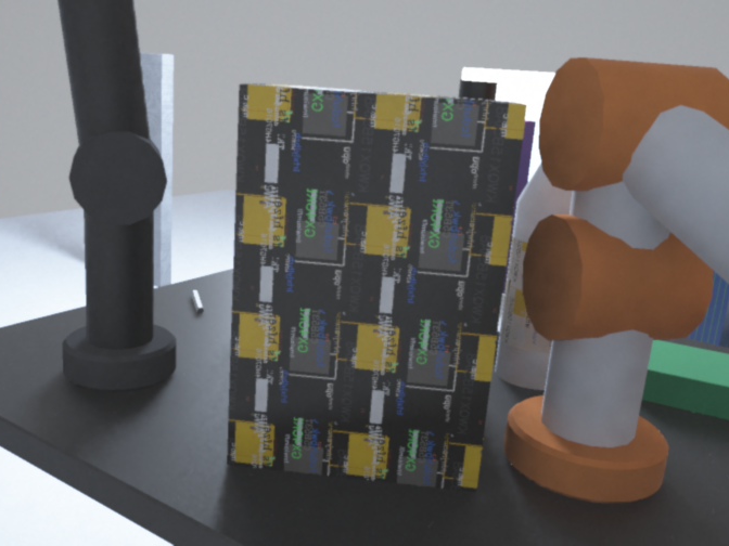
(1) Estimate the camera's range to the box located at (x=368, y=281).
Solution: Approximately 532 millimetres
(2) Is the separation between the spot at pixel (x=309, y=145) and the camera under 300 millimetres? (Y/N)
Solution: N
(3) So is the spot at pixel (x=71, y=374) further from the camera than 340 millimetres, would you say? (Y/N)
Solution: Y
